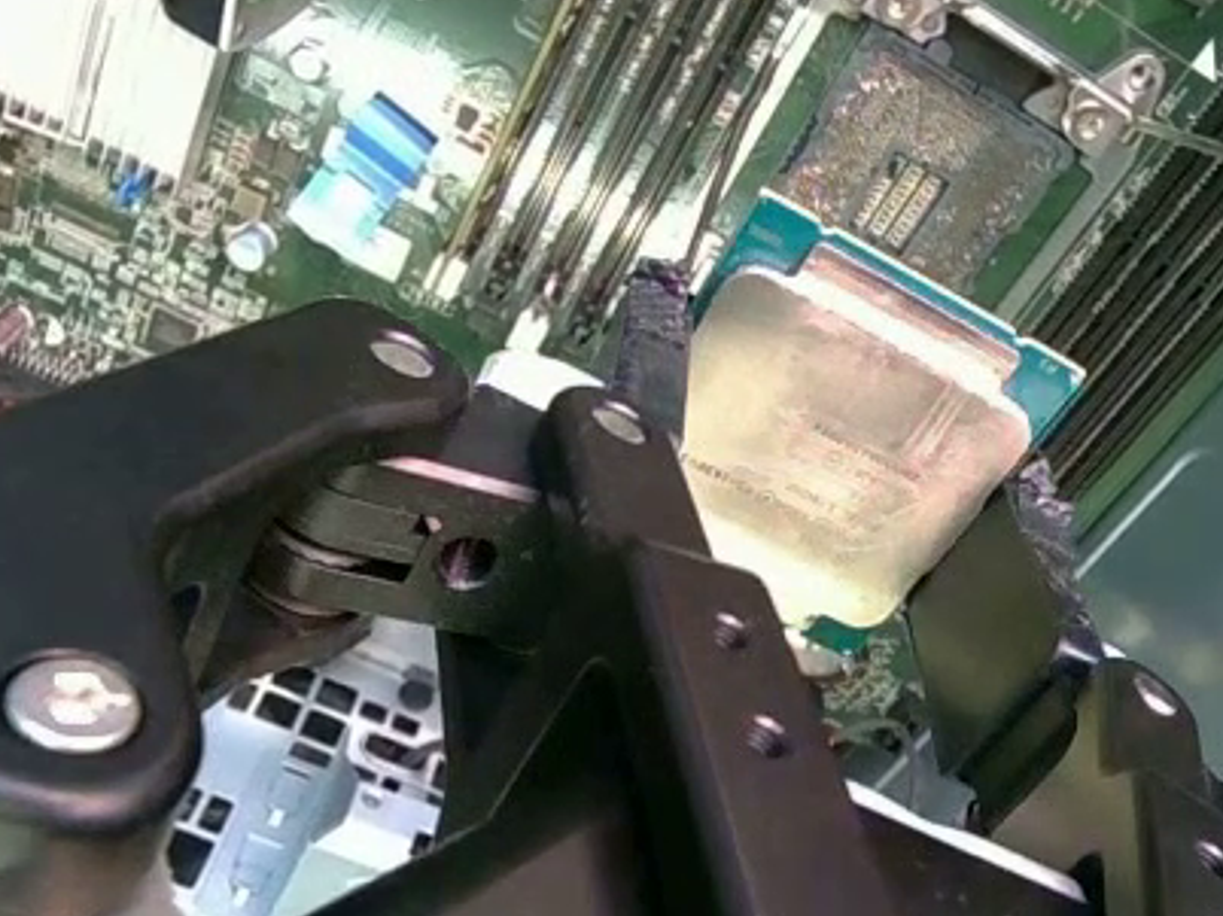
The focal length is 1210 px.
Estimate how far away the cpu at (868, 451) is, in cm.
15.3
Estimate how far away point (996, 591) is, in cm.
14.4
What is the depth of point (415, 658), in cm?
36.3
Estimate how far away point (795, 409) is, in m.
0.14
